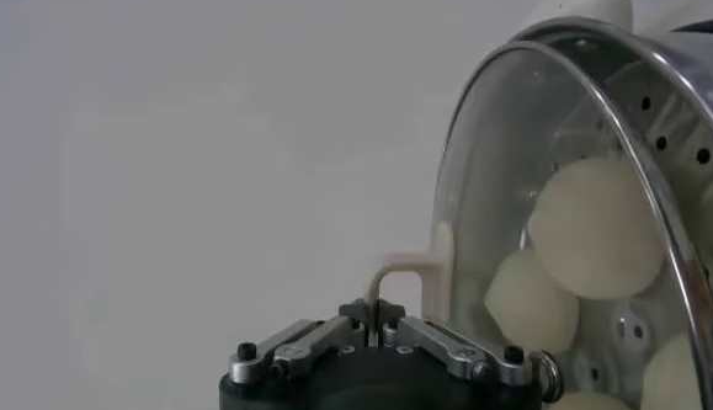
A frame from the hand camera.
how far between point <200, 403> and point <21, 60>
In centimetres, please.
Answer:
Straight line: 50.1 centimetres.
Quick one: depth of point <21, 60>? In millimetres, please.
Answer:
513 millimetres.
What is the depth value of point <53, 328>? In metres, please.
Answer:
It's about 0.510 metres away.
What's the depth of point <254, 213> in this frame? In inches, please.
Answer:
About 20.6 inches.
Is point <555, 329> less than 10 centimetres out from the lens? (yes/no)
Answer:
No.
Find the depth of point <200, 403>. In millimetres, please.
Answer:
Close to 520 millimetres.
